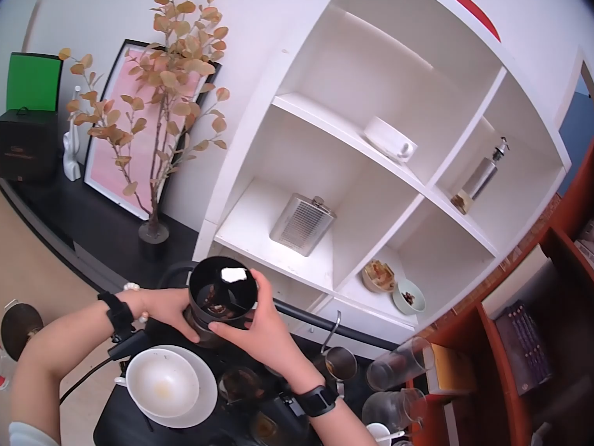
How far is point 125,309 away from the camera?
24.3cm

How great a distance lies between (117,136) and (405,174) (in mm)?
757

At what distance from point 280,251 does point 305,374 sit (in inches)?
16.56

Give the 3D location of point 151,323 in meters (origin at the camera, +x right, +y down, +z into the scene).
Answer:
(-0.310, 0.215, 0.412)

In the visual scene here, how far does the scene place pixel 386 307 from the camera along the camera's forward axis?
0.683 m

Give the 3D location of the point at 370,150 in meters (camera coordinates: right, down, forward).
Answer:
(0.135, -0.134, 0.416)

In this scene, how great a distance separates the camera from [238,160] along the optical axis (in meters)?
0.455

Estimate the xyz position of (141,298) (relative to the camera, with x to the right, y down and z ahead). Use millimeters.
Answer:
(-215, 105, 271)

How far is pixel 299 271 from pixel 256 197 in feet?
1.120

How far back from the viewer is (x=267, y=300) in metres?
0.286

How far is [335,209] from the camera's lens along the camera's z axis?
902mm

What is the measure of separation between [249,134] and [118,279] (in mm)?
724

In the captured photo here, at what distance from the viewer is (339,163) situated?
0.862 m

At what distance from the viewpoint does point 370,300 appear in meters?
0.671

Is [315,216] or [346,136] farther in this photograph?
[315,216]

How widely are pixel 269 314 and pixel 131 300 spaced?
18.8cm

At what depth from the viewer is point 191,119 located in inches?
24.01

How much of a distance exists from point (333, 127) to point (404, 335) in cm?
67.9

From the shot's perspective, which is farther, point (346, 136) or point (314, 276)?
point (314, 276)

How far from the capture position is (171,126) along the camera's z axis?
623mm
